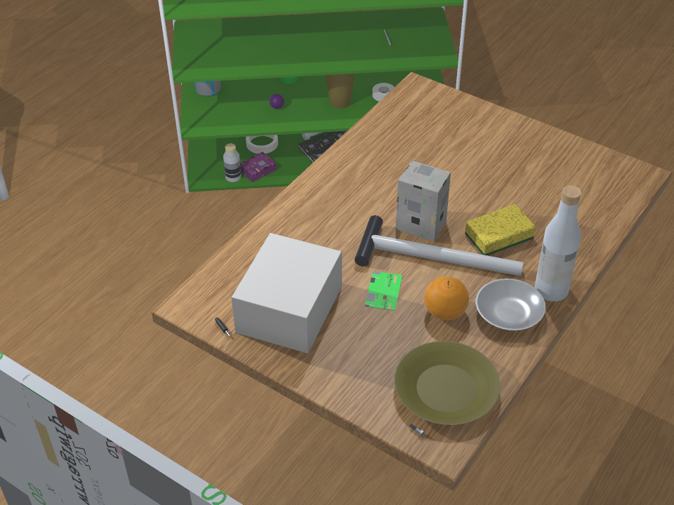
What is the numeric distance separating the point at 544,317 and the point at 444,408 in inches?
10.64

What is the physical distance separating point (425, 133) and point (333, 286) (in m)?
0.508

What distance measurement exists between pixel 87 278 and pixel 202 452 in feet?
2.171

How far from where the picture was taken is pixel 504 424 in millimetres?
2474

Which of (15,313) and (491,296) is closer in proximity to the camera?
(491,296)

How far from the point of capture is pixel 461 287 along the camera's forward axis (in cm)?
177.2

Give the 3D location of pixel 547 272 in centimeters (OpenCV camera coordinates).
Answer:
(36.0, 3.4, 179.4)

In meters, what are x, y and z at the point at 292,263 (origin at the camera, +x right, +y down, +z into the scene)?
(-0.076, 0.018, 1.777)

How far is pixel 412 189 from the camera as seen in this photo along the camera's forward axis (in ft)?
6.155

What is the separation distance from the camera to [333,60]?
283.9 cm

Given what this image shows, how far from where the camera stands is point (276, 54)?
2861mm

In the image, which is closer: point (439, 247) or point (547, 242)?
point (547, 242)

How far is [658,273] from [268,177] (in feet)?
3.730

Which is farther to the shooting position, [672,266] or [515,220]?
[672,266]

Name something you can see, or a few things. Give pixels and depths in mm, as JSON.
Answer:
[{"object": "card", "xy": [383, 290], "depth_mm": 1853}, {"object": "bottle", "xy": [559, 248], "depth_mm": 1744}]

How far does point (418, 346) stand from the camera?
173.6 cm

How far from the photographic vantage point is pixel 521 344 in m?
1.766

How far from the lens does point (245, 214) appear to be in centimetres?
299.0
